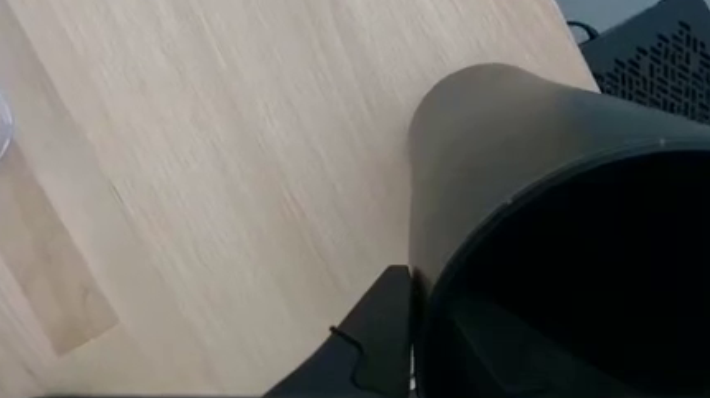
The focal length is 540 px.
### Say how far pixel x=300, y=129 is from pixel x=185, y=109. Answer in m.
0.047 metres

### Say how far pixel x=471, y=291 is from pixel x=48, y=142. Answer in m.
0.354 metres

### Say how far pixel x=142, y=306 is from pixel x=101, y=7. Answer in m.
0.220 metres

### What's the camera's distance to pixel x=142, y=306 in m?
0.365 metres

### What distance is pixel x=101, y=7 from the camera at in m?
0.211 metres

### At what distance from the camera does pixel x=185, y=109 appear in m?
0.213 metres

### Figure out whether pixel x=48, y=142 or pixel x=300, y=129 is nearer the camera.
Pixel x=300, y=129

